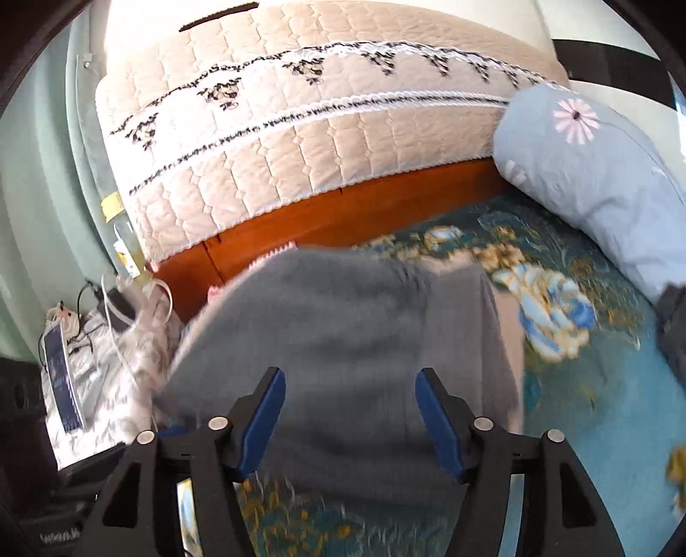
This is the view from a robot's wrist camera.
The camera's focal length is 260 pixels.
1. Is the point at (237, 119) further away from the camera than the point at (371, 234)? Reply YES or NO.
NO
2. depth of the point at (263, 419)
8.2 cm
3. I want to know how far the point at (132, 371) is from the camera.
26.8 cm
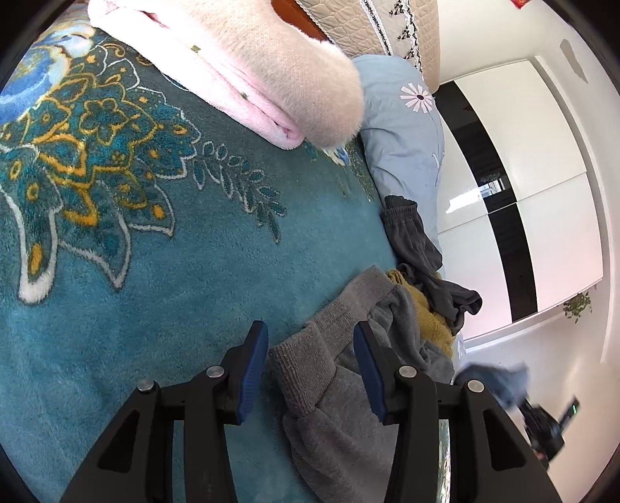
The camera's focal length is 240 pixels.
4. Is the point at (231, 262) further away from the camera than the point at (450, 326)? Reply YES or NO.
NO
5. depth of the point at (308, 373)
13.0 cm
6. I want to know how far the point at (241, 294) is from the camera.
14.4 cm
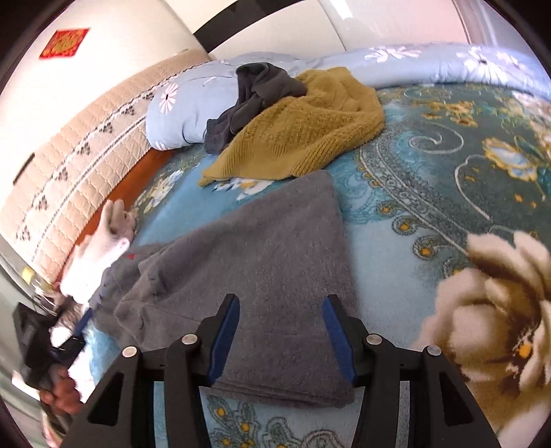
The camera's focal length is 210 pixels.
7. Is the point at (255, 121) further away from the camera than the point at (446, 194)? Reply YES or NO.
YES
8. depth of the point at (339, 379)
10.4 cm
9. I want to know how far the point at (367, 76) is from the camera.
35.1 cm
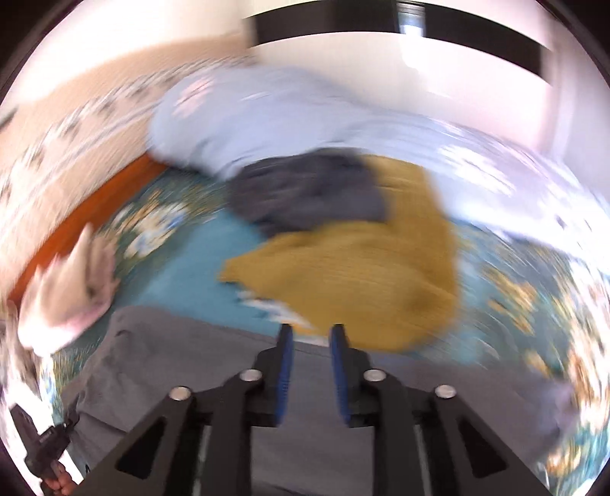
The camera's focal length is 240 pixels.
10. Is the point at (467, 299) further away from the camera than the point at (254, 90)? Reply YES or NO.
NO
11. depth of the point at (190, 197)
61.4 cm
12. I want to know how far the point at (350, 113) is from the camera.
68.8 cm
